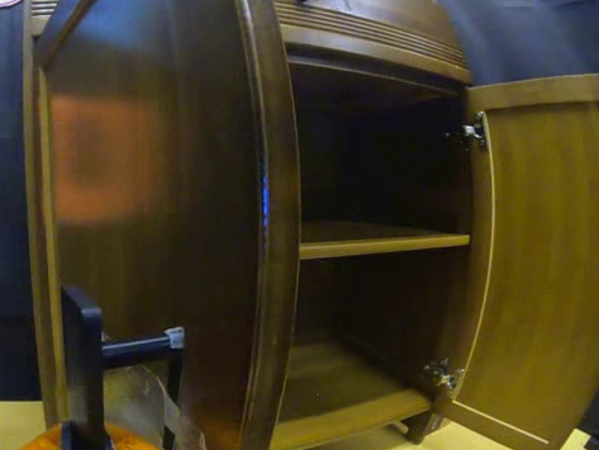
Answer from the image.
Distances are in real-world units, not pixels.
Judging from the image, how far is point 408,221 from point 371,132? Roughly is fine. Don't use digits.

Twenty centimetres.

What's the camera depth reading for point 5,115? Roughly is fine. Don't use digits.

Fifty-seven centimetres.

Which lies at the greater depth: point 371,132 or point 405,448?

Point 371,132.

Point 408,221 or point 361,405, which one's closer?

Point 361,405.

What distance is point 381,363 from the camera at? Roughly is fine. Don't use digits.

Seventy centimetres.

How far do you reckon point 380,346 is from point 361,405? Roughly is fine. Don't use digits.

Sixteen centimetres.

